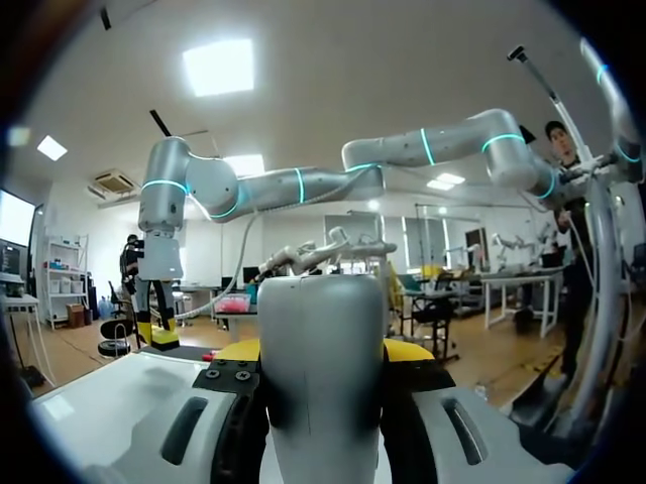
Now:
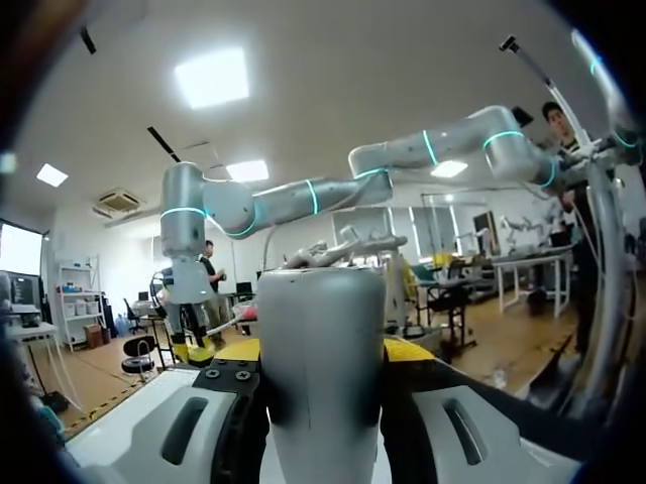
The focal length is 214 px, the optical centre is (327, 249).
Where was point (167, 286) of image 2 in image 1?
[137, 260]
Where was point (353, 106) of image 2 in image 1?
[356, 109]
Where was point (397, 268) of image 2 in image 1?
[384, 276]
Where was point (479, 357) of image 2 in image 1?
[462, 371]
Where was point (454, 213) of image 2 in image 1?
[447, 226]
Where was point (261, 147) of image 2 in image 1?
[260, 142]
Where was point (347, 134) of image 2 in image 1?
[347, 137]
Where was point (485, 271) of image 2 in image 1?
[472, 287]
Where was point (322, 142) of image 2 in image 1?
[321, 143]
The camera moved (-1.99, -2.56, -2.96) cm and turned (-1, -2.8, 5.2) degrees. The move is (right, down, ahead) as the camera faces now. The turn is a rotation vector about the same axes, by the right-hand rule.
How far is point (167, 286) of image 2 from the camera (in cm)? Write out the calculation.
Match in image 1: (137, 260)
Lens distortion: too large to triangulate
Depth: about 30.4 cm
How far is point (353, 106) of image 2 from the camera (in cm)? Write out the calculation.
Match in image 1: (356, 109)
Lens distortion: too large to triangulate
Depth: about 193.0 cm
